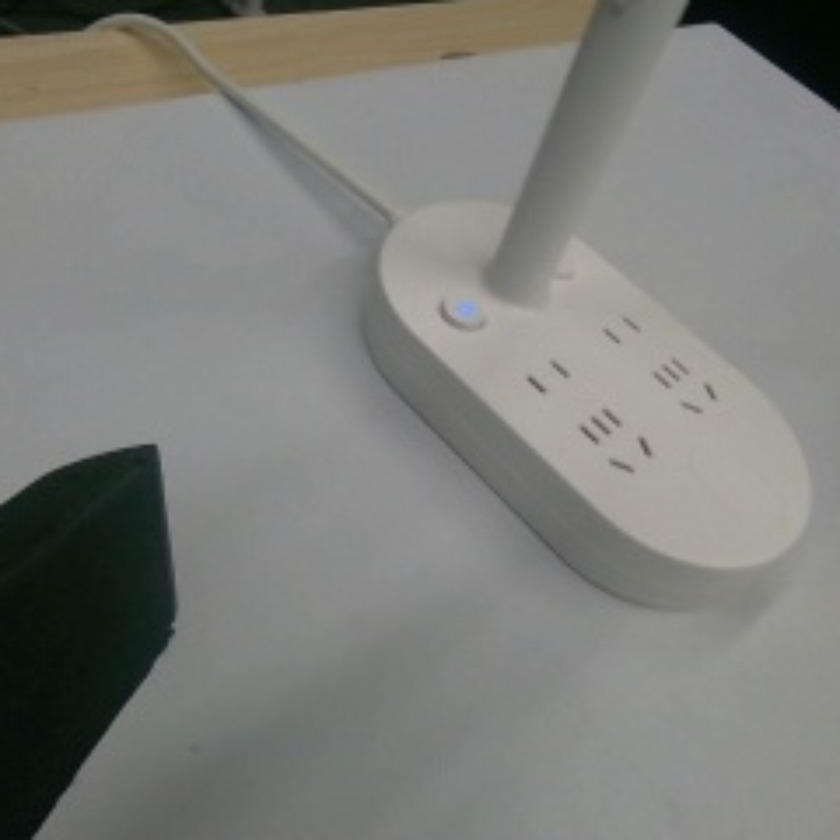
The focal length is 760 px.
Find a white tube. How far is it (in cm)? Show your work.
Position in the image: (558, 183)
Endpoints: (547, 128), (607, 157)
Apparent size = √((607 − 547)² + (157 − 128)²) = 67 px
Real size ≈ 2.0 cm
Depth = focal length × real size ÷ apparent size = 760 × 2.0 ÷ 67 = 22.7 cm
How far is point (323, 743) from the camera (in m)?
0.193
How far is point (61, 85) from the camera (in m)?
0.355
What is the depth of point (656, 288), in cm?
35.6
